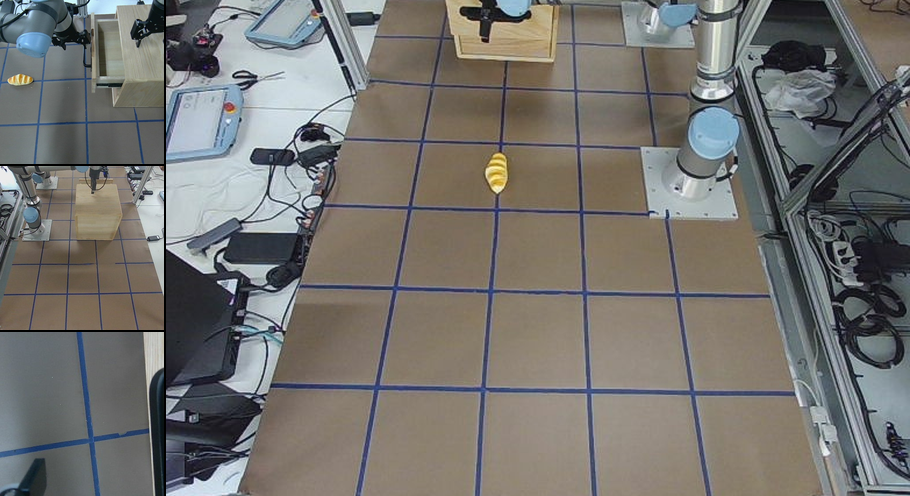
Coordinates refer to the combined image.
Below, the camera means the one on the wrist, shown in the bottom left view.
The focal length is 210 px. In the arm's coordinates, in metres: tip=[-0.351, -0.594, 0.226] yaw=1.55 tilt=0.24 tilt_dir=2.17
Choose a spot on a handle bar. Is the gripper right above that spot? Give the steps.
Handle bar: pixel (159, 441)
Spot straight below the gripper: (77, 427)
Offset right in the picture ≈ 0.030 m
Offset up in the picture ≈ 0.022 m, ignoring height (the point only appears below the landing spot because of the viewpoint)
Picture right, in the arm's axes = (cos(yaw), sin(yaw)) = (cos(1.55), sin(1.55)) = (0.021, 1.000)
Picture up, in the arm's axes = (-sin(yaw), cos(yaw)) = (-1.000, 0.021)
Move = offset right × picture right + offset up × picture up = 0.030 × (0.021, 1.000) + 0.022 × (-1.000, 0.021) = (-0.021, 0.030) m
New position = tip + move = (-0.351, -0.594) + (-0.021, 0.030) = (-0.372, -0.564) m
Length of the move = √((-0.021)² + 0.030²) = 0.037 m
Lined up (within 0.02 m)? 0.037 ≥ 0.02, so no
